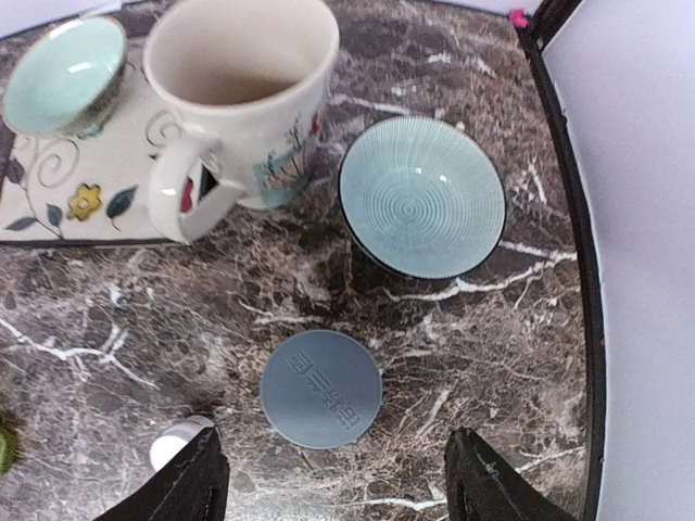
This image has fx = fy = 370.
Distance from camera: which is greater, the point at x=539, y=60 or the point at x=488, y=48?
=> Of the point at x=539, y=60 and the point at x=488, y=48, the more distant from the viewpoint is the point at x=539, y=60.
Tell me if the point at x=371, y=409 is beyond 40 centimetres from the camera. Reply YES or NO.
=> NO
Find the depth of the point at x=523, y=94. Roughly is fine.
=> The range from the camera to the point at x=523, y=94 is 33 centimetres.
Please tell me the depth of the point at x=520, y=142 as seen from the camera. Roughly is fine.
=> The camera is separated from the point at x=520, y=142 by 31 centimetres.
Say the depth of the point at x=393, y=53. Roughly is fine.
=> The camera sees the point at x=393, y=53 at a depth of 32 centimetres.
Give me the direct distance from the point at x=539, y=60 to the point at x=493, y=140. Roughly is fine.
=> Straight-line distance, the point at x=539, y=60 to the point at x=493, y=140: 22 centimetres.
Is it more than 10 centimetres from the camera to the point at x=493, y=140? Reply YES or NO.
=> YES
